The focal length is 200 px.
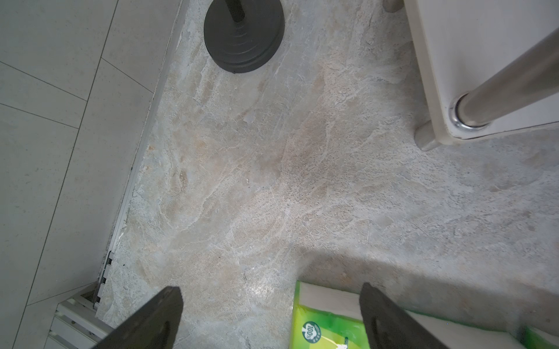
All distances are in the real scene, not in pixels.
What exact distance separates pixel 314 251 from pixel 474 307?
163 millimetres

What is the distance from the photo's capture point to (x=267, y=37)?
247mm

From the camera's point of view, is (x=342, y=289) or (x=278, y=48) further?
(x=278, y=48)

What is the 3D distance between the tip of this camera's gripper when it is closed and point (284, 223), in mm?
145

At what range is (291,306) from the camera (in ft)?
0.756

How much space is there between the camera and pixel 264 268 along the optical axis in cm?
24.0

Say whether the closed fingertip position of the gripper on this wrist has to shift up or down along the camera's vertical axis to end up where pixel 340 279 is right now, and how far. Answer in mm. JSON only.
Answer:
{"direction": "down", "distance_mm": 53}

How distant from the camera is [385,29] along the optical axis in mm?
232

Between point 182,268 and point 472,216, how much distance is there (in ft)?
1.117

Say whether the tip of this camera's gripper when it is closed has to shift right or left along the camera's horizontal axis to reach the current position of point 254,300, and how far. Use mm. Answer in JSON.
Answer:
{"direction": "left", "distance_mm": 22}

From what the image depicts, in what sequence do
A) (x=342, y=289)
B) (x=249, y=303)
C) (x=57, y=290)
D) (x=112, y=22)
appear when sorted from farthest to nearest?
(x=57, y=290) → (x=112, y=22) → (x=249, y=303) → (x=342, y=289)

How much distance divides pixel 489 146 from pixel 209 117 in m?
0.324

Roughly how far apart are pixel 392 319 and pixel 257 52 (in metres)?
0.276

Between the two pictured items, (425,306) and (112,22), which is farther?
(112,22)

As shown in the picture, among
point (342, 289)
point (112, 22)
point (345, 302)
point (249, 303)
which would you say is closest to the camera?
point (345, 302)

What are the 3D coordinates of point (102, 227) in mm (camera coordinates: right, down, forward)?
(-276, 70, 318)

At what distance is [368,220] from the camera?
0.220 meters

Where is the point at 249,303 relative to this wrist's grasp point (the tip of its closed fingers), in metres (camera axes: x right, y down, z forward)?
(-0.029, 0.090, 0.145)

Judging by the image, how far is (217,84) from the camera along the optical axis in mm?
273

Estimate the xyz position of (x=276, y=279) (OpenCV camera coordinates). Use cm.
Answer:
(0.5, 11.0, 23.7)

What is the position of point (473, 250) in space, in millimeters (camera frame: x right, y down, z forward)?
(206, 65, 198)

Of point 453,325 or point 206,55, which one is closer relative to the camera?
point 453,325

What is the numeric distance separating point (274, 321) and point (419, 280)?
0.543 ft

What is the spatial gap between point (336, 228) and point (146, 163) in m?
0.277

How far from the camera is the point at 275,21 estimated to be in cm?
24.7

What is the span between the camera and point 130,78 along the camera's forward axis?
29.6cm

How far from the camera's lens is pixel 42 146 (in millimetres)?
235
